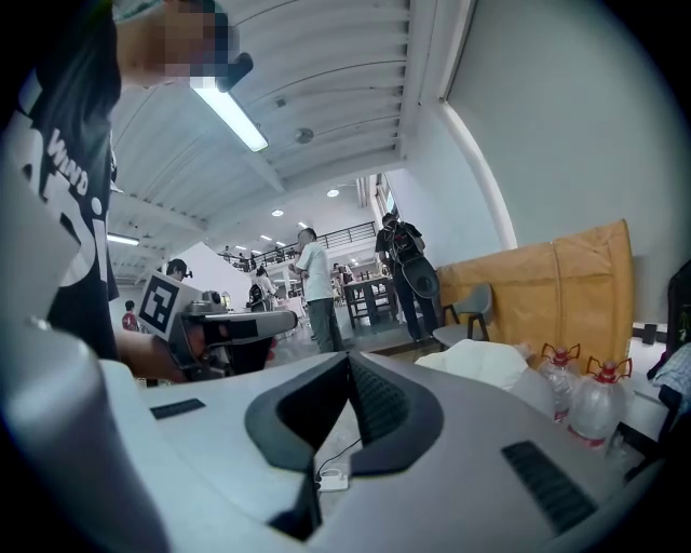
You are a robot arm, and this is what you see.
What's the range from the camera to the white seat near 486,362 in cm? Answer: 63 cm.
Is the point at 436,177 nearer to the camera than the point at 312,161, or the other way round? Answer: The point at 436,177.
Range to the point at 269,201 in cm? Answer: 237 cm.
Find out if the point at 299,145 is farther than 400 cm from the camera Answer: No.
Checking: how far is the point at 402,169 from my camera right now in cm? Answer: 246 cm.
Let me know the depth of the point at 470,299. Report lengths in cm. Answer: 127 cm.
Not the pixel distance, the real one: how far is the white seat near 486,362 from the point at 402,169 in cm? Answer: 289 cm.
